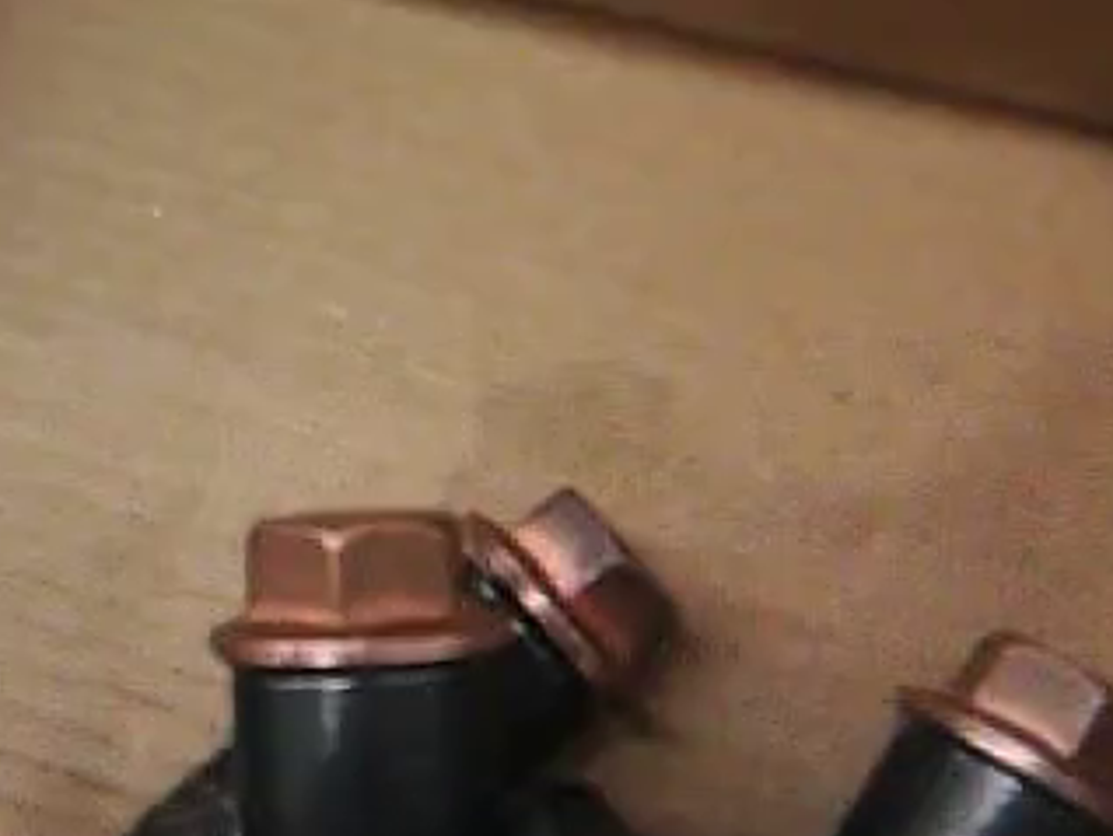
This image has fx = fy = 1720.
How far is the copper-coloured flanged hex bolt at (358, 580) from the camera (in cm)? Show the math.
True size ≈ 1.0 cm
Edge pixels: (354, 511), (364, 665)
Apparent size = √((364 − 354)² + (665 − 511)²) = 154 px
Distance from the camera = focal length × true size ÷ apparent size = 1720 × 1.0 ÷ 154 = 11.2 cm
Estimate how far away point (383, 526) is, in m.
0.112
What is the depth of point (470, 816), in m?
0.109
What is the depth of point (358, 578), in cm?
11.0
